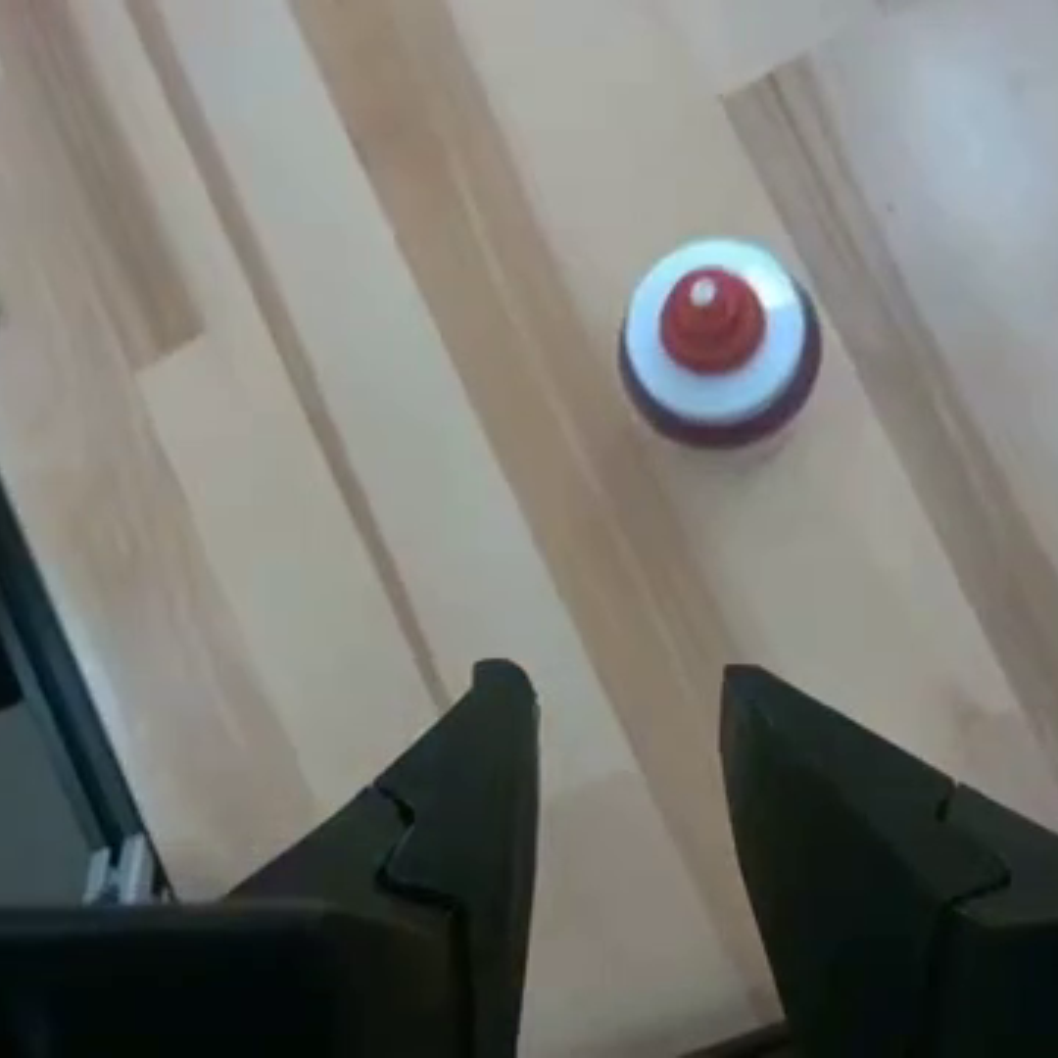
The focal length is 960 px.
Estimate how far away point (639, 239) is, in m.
0.244
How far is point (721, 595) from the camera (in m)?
0.242
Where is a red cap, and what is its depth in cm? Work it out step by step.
Pixel: (715, 310)
Edges: (697, 372), (731, 272)
Apparent size = √((731 − 697)² + (372 − 272)²) = 106 px
True size ≈ 1.5 cm
Depth = focal length × true size / apparent size = 960 × 1.5 / 106 = 13.6 cm
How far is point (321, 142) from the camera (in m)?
0.261
